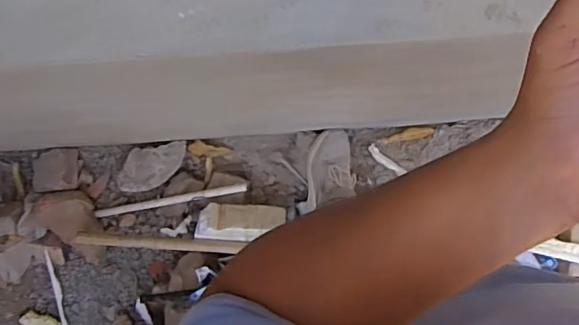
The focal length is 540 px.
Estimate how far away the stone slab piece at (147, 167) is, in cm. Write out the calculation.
Opposite edges: (118, 173), (182, 162)
Actual size ≈ 17.0 cm
Size in pixels = sqrt((182 - 118)^2 + (173 - 162)^2) = 65 px
Distance = focal length * actual size / size in pixels = 540 * 17.0 / 65 = 141.2 cm
